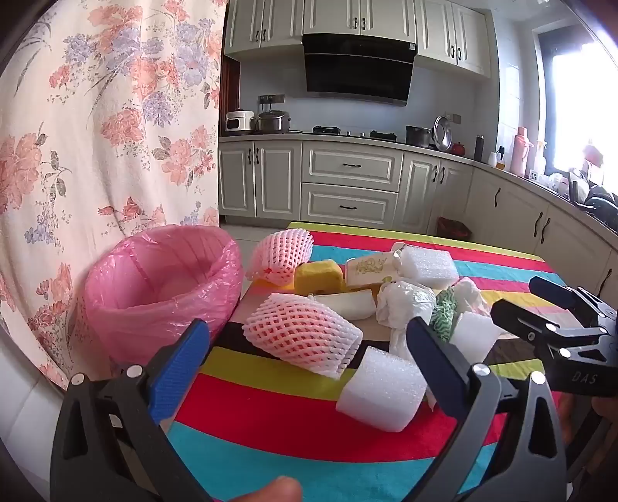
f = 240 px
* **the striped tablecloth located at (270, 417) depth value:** 190 mm
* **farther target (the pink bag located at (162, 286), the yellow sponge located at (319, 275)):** the pink bag
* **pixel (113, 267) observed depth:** 298 mm
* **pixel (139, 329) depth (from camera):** 198 mm
